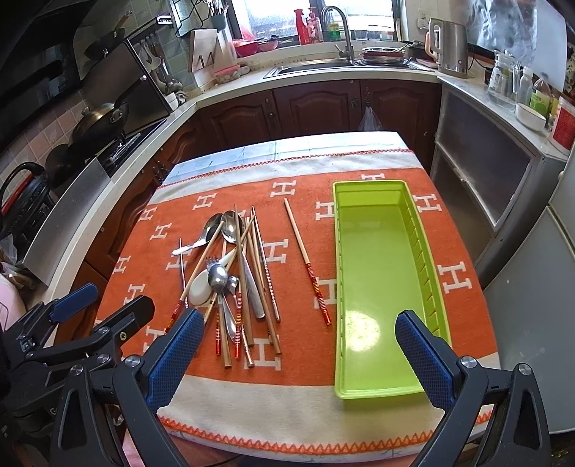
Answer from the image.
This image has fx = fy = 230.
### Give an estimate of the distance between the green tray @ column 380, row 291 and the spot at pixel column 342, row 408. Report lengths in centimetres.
Close to 14.9 cm.

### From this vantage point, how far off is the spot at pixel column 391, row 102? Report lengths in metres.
It's 0.832 m away.

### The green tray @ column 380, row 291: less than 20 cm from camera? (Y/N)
N

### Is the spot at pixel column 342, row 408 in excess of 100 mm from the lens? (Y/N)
Y

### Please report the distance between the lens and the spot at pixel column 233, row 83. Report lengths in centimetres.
Roughly 98.3 cm from the viewpoint.

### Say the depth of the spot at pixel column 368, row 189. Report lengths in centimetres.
The camera is 35.4 cm from the spot at pixel column 368, row 189.

